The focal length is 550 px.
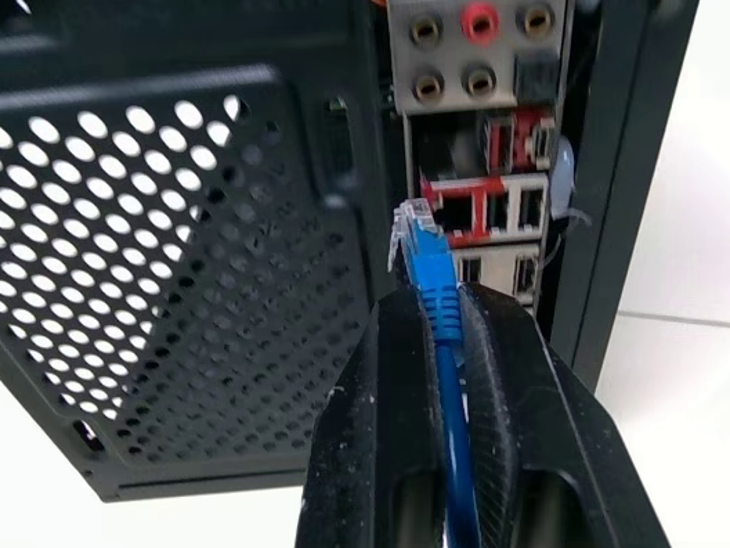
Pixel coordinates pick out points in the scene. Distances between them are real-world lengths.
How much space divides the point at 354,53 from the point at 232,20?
25 mm

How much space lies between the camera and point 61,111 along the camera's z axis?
0.116 m

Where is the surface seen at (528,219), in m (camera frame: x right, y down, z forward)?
(0.045, -0.015, 0.147)

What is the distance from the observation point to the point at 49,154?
12.3 cm

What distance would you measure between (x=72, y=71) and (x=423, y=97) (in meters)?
0.074

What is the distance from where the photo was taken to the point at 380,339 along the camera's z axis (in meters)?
0.075

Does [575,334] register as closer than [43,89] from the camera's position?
No

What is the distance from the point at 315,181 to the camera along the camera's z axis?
5.21 inches

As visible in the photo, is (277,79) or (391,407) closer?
(391,407)

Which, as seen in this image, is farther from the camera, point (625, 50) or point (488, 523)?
point (625, 50)

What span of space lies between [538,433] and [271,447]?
0.160 m

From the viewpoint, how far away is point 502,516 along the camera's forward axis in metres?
0.062

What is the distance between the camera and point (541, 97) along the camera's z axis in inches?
4.91

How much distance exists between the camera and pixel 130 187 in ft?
0.426

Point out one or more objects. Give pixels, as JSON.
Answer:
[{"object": "thin bright-blue ethernet cable", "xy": [434, 284]}]

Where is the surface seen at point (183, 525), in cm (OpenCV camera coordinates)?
(-7.0, 9.6, 21.4)

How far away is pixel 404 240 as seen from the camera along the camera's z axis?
118mm

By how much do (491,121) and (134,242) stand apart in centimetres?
9.4
